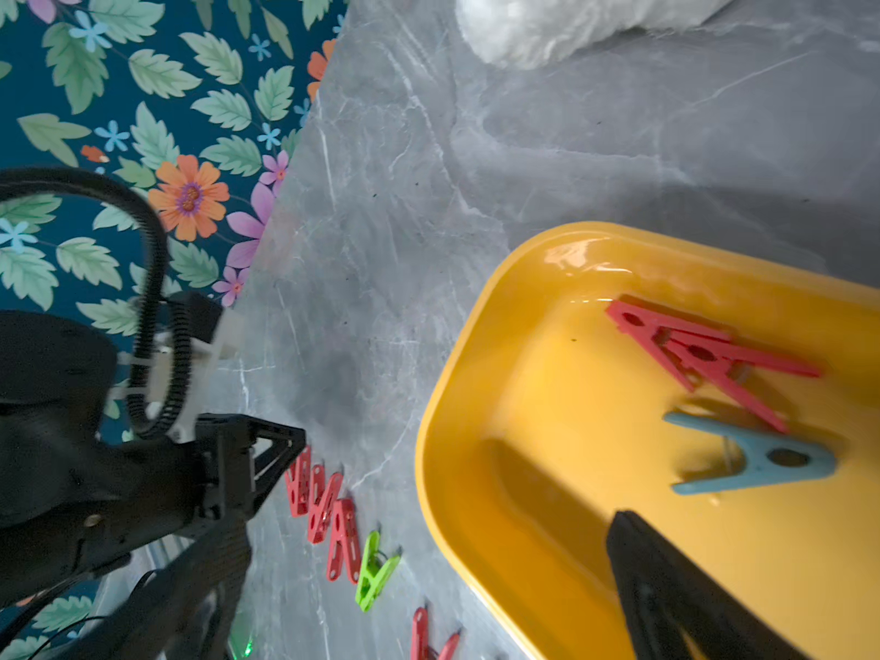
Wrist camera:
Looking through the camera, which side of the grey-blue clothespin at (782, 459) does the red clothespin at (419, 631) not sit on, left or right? right
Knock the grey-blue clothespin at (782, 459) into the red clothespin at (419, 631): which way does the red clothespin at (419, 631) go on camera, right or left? left
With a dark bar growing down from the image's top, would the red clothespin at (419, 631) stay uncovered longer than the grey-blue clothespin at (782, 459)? yes
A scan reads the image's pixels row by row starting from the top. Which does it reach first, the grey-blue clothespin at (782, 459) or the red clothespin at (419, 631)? the grey-blue clothespin
